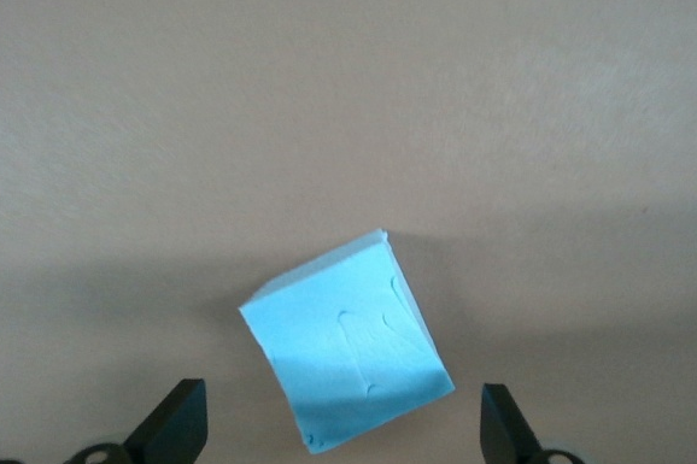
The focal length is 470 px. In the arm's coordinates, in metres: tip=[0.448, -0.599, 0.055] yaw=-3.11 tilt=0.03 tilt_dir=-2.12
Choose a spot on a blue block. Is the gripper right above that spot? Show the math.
Blue block: at (346, 344)
Where the gripper would land: (344, 410)
Offset right in the image ≈ 0.001 m
Offset up in the image ≈ 0.025 m
Image right, in the arm's axes = (cos(yaw), sin(yaw)) = (cos(-3.11), sin(-3.11)) = (-1.000, -0.032)
Image up, in the arm's axes = (-sin(yaw), cos(yaw)) = (0.032, -1.000)
Move = offset right × image right + offset up × image up = 0.001 × (-1.000, -0.032) + 0.025 × (0.032, -1.000) = (0.000, -0.025) m
Target = tip + move = (0.448, -0.599) + (0.000, -0.025) = (0.448, -0.624) m
Length of the move = √(0.000² + (-0.025)²) = 0.025 m
Lined up (within 0.02 m)? 0.025 ≥ 0.02, so no
